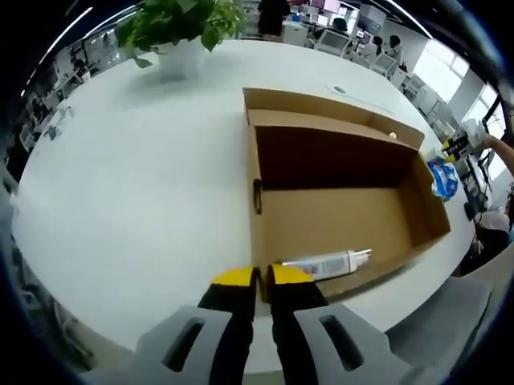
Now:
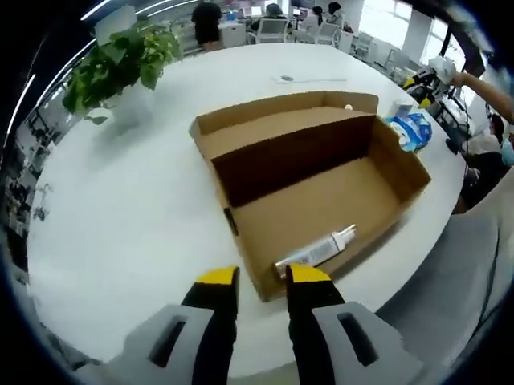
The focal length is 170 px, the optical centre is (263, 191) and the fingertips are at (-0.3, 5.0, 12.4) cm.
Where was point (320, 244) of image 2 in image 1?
[335, 257]
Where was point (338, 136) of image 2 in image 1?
[378, 157]
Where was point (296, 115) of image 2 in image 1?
[342, 123]
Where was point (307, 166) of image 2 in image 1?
[340, 175]
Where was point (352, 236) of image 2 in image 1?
[366, 261]
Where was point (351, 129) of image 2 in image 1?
[392, 155]
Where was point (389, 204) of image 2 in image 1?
[404, 244]
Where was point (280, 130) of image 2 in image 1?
[326, 127]
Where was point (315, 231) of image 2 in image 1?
[334, 243]
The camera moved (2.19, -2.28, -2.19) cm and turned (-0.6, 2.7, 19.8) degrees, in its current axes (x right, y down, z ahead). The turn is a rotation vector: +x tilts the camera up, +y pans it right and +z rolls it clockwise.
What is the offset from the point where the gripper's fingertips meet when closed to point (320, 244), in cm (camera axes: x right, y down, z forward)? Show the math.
Match in image 1: (335, 257)
Lens distortion: too large to triangulate
Estimated depth ~ 19.1 cm
Right of the camera ~ 7.0 cm
Down from the camera ~ 6.4 cm
From the fingertips = (right, down, depth) - fingertips = (7.0, 6.4, 19.1) - (-0.3, 5.0, 12.4) = (7.3, 1.4, 6.7) cm
Between the fingers? no
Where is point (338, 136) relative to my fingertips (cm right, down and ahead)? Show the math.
Match in image 1: (378, 157)
Lens distortion: too large to triangulate
Estimated depth ~ 24.1 cm
Right of the camera ~ 11.9 cm
Down from the camera ~ -8.6 cm
From the fingertips = (right, down, depth) - fingertips = (11.9, -8.6, 24.1) - (-0.3, 5.0, 12.4) = (12.2, -13.6, 11.7) cm
Between the fingers? no
